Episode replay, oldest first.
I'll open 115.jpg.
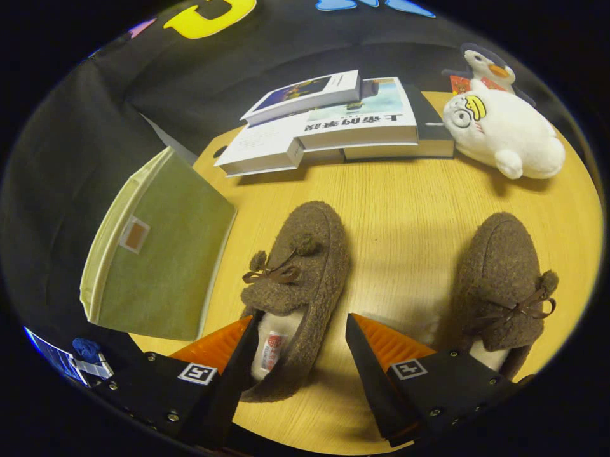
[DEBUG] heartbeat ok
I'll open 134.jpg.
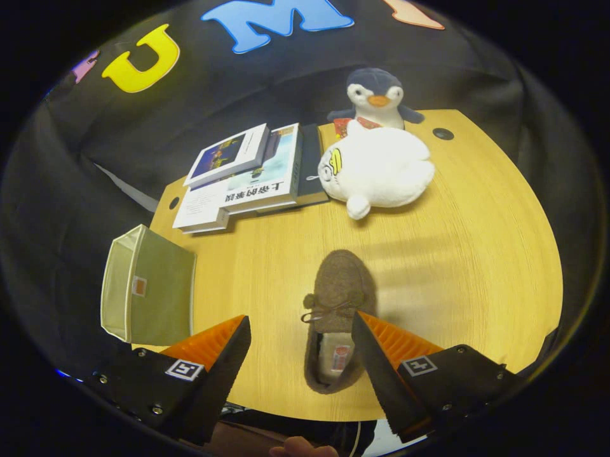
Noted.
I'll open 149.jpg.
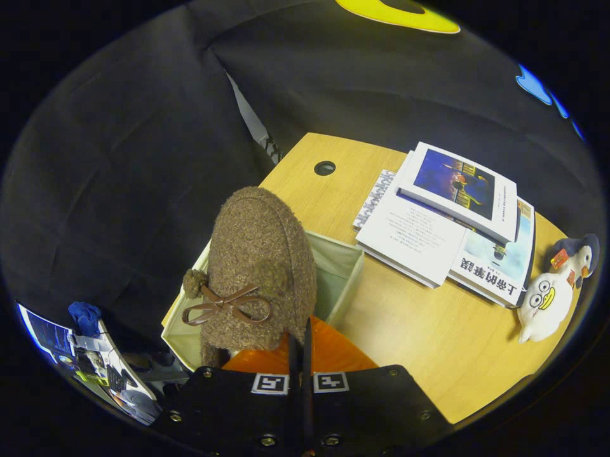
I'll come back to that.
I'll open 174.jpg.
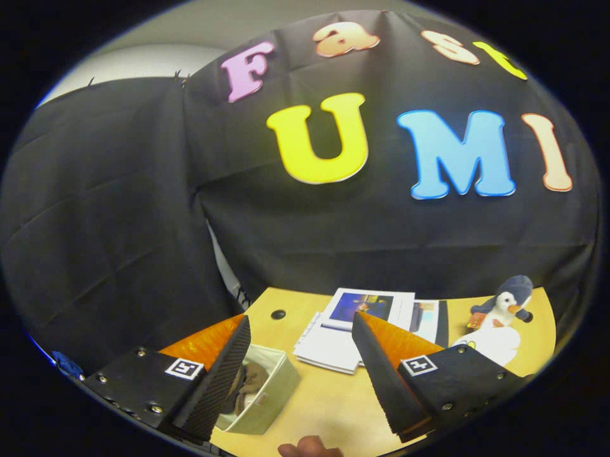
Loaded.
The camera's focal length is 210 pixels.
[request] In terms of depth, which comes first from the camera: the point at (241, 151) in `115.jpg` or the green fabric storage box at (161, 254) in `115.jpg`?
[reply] Measured from the camera, the closer of the point at (241, 151) in `115.jpg` and the green fabric storage box at (161, 254) in `115.jpg` is the green fabric storage box at (161, 254) in `115.jpg`.
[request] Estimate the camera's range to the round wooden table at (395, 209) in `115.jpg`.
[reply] The round wooden table at (395, 209) in `115.jpg` lies at roughly 22.3 cm from the camera.
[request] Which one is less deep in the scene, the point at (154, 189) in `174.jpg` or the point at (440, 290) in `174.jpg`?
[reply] Between the point at (154, 189) in `174.jpg` and the point at (440, 290) in `174.jpg`, the one more in the foreground is the point at (440, 290) in `174.jpg`.
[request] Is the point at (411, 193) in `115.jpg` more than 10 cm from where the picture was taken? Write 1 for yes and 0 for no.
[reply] 1
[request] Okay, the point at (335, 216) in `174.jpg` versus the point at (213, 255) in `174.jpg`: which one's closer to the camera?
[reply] Of the point at (213, 255) in `174.jpg` and the point at (335, 216) in `174.jpg`, the one nearer the lens is the point at (335, 216) in `174.jpg`.
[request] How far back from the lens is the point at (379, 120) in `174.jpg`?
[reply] The image puts the point at (379, 120) in `174.jpg` at a depth of 50.2 cm.
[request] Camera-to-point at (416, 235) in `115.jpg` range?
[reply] The point at (416, 235) in `115.jpg` lies at roughly 19.8 cm from the camera.
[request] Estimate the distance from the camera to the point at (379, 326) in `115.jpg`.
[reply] The point at (379, 326) in `115.jpg` lies at roughly 11.3 cm from the camera.
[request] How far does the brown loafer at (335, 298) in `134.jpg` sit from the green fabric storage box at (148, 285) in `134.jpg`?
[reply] A straight line from the green fabric storage box at (148, 285) in `134.jpg` to the brown loafer at (335, 298) in `134.jpg` would be 33.7 cm long.
